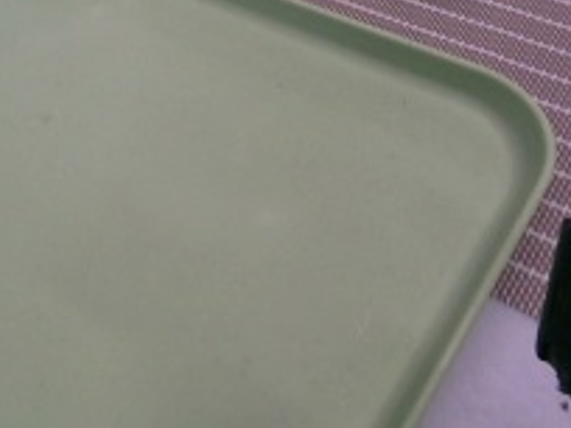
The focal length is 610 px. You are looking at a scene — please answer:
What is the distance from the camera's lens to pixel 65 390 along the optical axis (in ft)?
0.579

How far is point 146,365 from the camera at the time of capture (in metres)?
0.180

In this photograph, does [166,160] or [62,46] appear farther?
[62,46]

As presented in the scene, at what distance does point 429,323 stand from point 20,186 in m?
0.147

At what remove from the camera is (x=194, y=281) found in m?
0.193

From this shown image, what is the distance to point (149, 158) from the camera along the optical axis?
218 millimetres

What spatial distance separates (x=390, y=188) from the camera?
208 millimetres

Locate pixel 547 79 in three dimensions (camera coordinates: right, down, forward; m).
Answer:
(0.091, -0.048, 0.233)

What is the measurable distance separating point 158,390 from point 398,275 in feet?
0.263

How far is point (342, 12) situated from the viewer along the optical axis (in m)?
0.253

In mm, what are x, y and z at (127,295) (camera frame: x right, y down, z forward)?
(-51, 26, 191)

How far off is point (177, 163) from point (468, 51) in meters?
0.117

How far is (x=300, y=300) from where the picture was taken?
0.190m

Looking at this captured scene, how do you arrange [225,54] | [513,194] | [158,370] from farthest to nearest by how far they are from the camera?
[225,54] > [513,194] > [158,370]

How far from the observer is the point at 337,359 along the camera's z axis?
18.1cm

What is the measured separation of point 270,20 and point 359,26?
3.7 cm

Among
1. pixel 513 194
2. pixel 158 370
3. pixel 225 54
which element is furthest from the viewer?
pixel 225 54

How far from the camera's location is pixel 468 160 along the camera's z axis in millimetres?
212

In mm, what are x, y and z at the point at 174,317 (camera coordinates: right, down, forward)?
(-35, 32, 188)

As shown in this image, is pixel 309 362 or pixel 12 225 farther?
pixel 12 225

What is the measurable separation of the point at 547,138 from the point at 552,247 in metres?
0.034

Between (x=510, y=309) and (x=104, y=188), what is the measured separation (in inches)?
5.35

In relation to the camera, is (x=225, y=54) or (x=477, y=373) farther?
(x=225, y=54)
